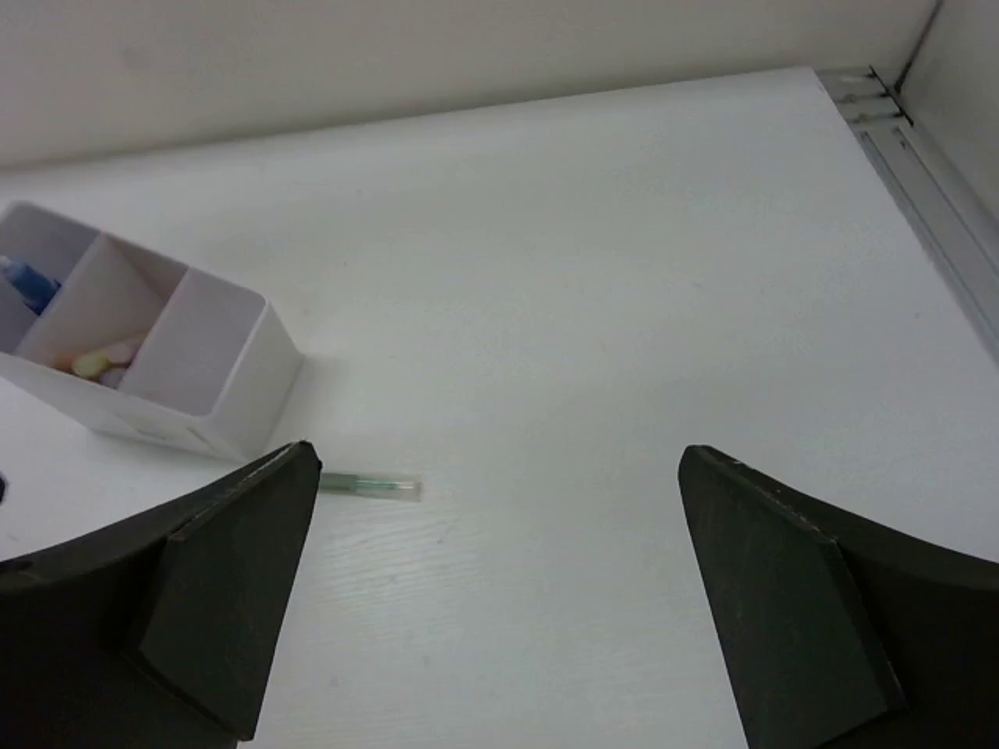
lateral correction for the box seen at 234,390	Left
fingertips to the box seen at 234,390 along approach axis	15 cm
